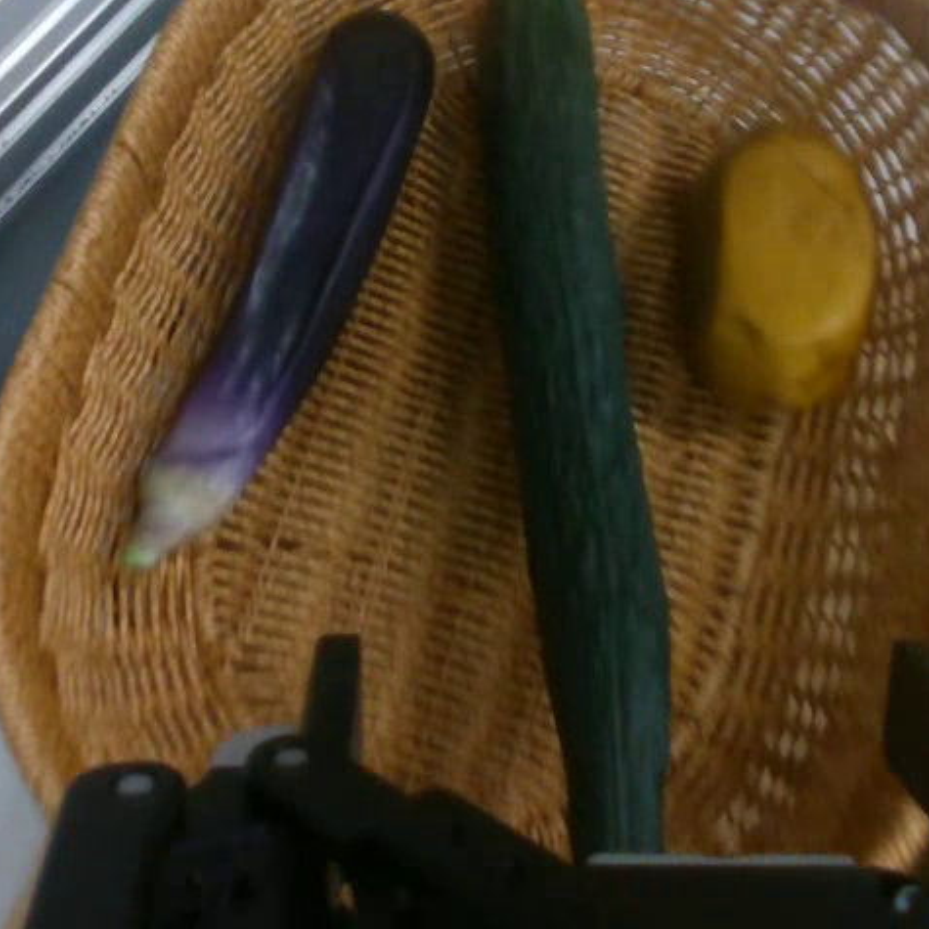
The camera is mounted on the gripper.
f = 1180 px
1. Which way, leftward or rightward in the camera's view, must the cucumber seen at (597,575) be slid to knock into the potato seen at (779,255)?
rightward
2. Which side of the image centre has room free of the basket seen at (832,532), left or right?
left
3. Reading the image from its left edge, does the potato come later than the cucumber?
yes
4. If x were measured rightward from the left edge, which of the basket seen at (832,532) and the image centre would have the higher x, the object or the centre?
the object
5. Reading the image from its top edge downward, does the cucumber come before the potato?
no
